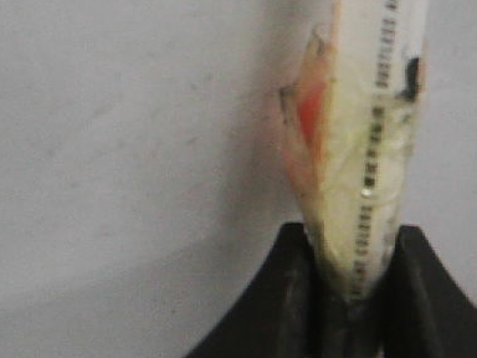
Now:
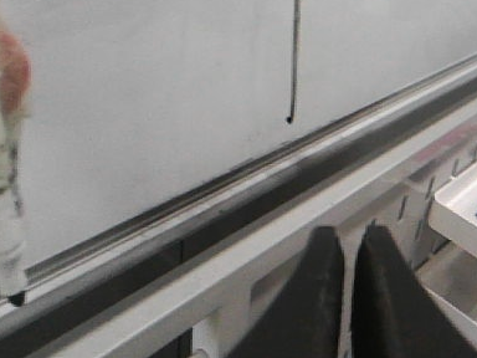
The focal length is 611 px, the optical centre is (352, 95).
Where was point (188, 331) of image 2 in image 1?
out of view
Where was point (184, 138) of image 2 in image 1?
out of view
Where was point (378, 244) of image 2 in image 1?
on the gripper
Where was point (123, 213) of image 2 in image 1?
hidden
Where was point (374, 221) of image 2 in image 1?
out of view
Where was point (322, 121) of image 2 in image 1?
out of view
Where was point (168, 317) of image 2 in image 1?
out of view
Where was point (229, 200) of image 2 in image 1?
out of view
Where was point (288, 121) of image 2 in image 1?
out of view
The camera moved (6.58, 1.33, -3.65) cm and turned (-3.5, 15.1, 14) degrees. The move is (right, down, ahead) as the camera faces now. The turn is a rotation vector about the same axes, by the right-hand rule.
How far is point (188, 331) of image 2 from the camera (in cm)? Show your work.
Match in image 1: out of view, so can't triangulate
Estimated depth ≈ 28.5 cm
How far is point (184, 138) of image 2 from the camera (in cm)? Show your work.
Match in image 1: out of view, so can't triangulate
Estimated depth ≈ 23.2 cm
